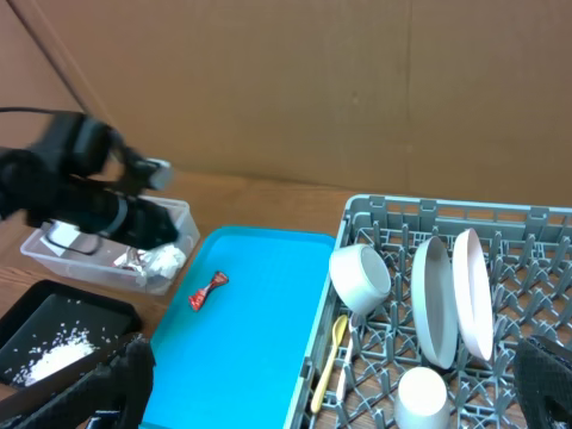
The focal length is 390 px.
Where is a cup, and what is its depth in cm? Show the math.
Location: (358, 269)
Endpoints: (343, 248), (376, 306)
Size in pixels = √((376 - 343)² + (306 - 248)²) = 67 px
Actual size ≈ 10.4 cm
Distance from the camera = focal length × actual size / size in pixels = 390 × 10.4 / 67 = 60.5 cm
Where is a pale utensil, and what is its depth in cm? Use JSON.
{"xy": [340, 325], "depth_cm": 63.2}
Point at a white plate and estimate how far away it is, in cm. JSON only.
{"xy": [427, 303], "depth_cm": 50.9}
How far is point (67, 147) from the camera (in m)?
0.432
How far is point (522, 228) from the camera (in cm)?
68.9
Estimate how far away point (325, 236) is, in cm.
79.6
